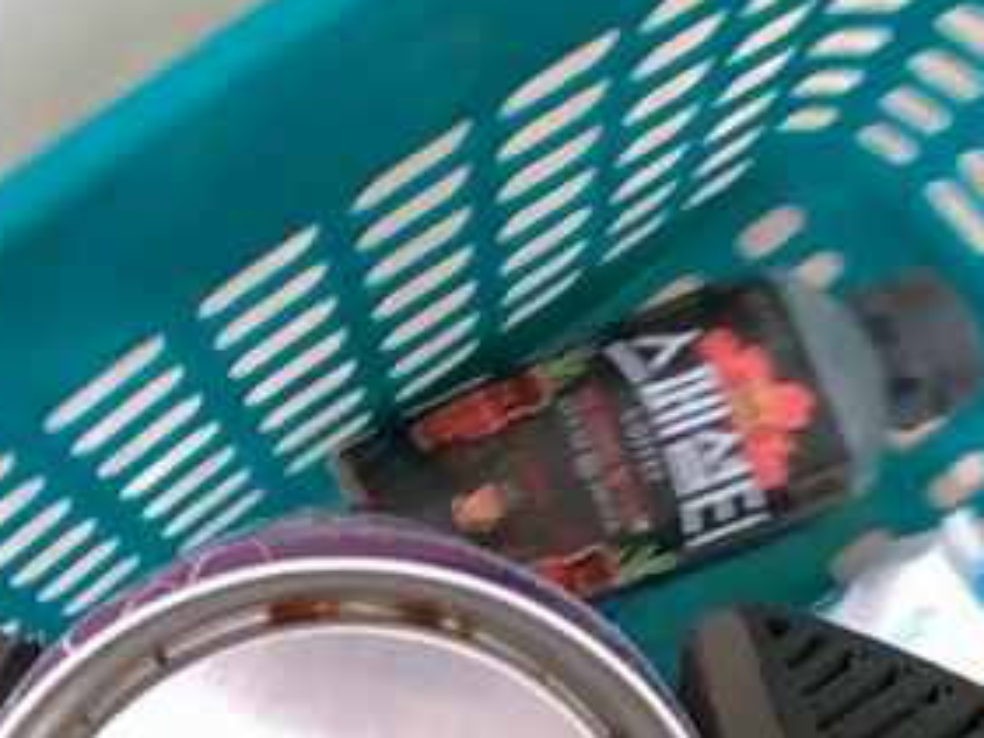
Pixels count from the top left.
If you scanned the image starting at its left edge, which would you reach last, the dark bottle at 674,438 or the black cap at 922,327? the black cap
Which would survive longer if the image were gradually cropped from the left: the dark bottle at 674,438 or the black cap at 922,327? the black cap
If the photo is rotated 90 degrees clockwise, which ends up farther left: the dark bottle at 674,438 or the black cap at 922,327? the dark bottle
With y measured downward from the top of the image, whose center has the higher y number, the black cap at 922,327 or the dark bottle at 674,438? the dark bottle
